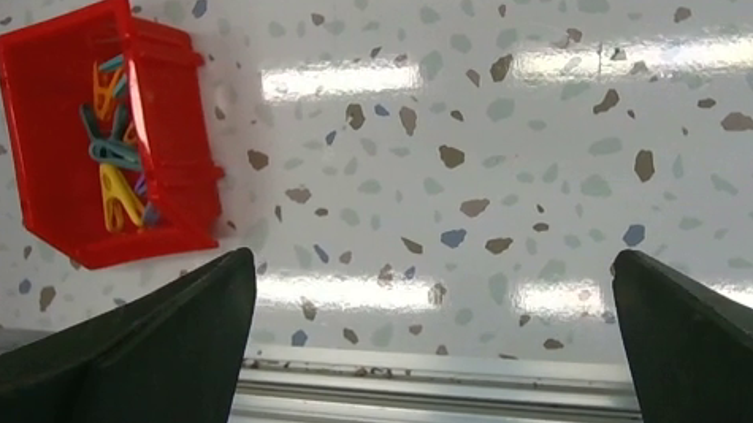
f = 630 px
1. How much space is there between your fingertips and the red bin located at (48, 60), in millimetres? No need to be exact. Format: JSON
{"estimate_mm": 444}
